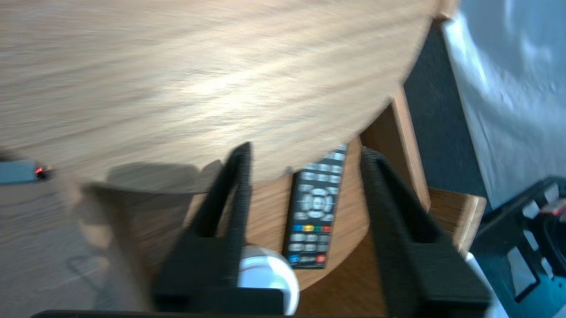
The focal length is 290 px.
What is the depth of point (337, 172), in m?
0.300
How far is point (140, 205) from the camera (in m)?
0.262
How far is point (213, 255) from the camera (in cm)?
7.7
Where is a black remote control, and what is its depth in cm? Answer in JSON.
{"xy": [314, 212], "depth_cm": 29.9}
